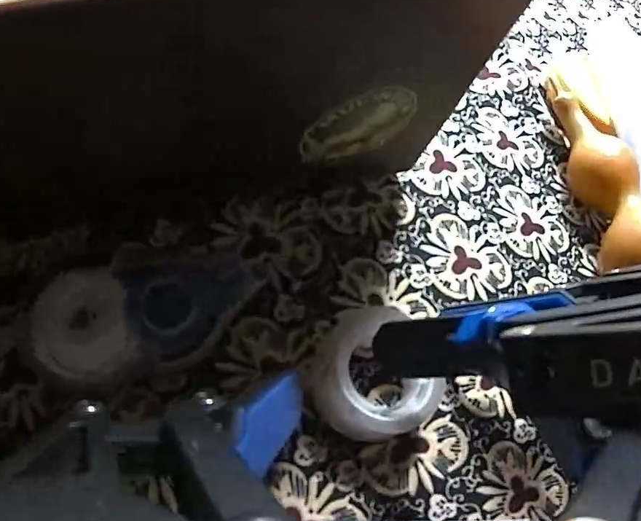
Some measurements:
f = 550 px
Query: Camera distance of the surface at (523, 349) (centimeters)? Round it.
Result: 10 cm
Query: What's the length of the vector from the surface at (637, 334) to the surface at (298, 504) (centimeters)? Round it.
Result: 12 cm
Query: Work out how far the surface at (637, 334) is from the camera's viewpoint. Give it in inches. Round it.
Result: 3 in
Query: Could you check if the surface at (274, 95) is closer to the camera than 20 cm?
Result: yep
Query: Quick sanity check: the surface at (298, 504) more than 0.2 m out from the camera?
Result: nope
